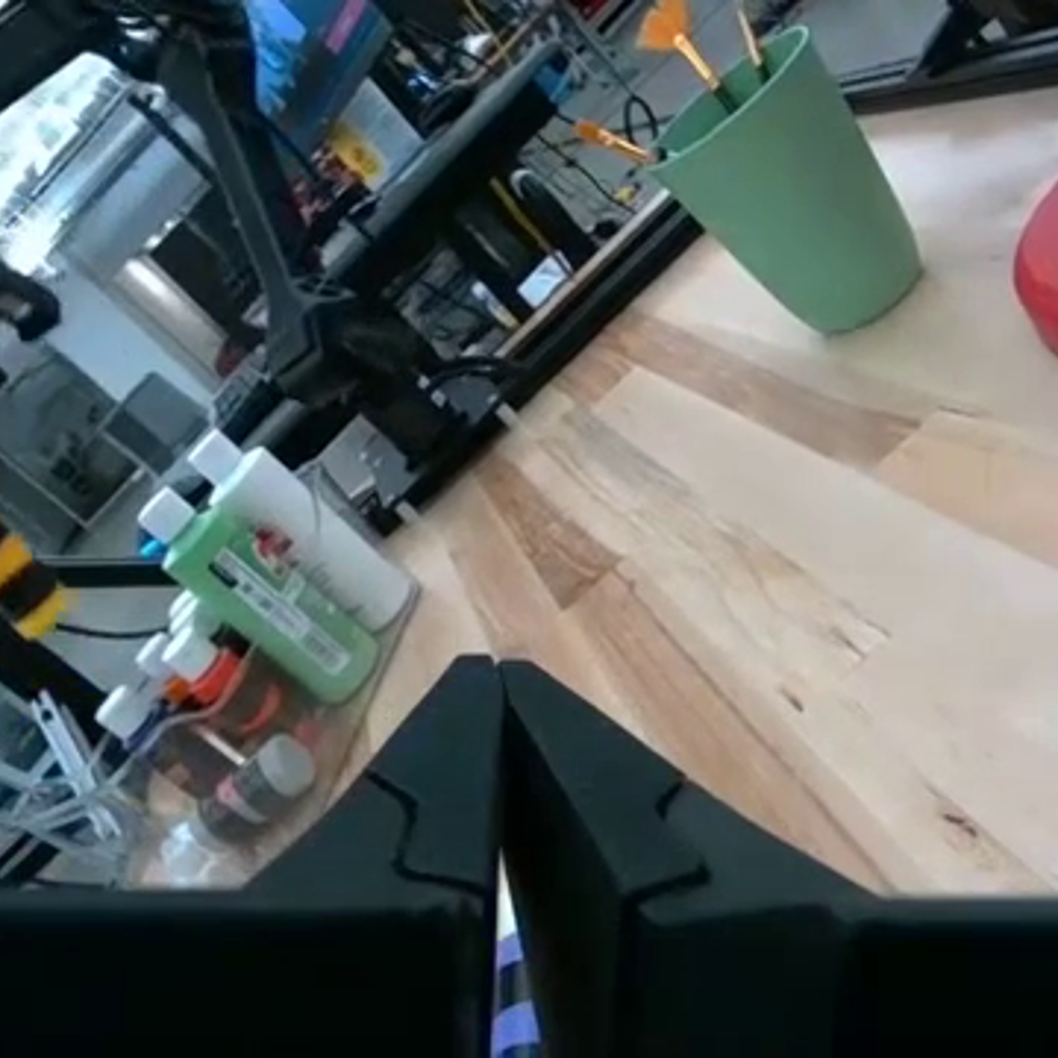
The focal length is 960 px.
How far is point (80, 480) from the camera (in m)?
4.758
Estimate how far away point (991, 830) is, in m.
0.242
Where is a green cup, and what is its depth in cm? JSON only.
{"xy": [771, 171], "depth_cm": 40.8}
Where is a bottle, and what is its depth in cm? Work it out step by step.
Location: (263, 495)
Opposite edges: (197, 443), (400, 607)
Span in the image = sqrt((400 - 197)^2 + (607 - 443)^2) = 261 px
Physical span ≈ 17.0 cm
Depth = focal length * physical span / span in the image = 960 * 17.0 / 261 = 62.5 cm
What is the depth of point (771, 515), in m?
0.404
